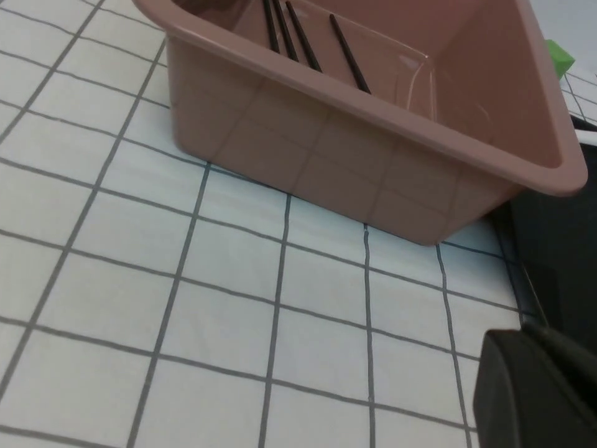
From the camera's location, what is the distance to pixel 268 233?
11.43 inches

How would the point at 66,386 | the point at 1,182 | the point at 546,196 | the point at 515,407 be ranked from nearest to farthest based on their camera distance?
the point at 515,407 → the point at 66,386 → the point at 1,182 → the point at 546,196

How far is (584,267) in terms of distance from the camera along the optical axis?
368mm

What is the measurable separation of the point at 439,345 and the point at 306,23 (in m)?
0.29

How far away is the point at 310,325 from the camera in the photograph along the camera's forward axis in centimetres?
26.1

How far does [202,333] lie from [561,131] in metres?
0.21

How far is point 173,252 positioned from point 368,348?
102mm

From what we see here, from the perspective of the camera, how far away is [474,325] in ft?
0.99

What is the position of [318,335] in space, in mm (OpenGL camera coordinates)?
(9, -51, -259)

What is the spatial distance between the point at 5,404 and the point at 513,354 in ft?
0.56

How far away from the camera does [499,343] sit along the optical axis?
107 millimetres

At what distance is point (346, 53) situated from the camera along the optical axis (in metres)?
0.45

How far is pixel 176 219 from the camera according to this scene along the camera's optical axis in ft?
0.90

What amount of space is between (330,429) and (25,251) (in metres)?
0.14

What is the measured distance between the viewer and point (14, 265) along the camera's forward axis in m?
0.23

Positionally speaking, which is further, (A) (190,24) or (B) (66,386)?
(A) (190,24)

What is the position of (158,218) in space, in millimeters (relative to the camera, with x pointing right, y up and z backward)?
(-67, 3, -271)

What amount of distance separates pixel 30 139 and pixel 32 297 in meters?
0.09

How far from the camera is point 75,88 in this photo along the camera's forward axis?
0.31 m

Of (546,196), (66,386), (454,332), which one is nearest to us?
(66,386)

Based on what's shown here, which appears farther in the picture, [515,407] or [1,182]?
[1,182]

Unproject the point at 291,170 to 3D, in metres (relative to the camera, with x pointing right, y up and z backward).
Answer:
(-0.003, 0.028, -0.295)
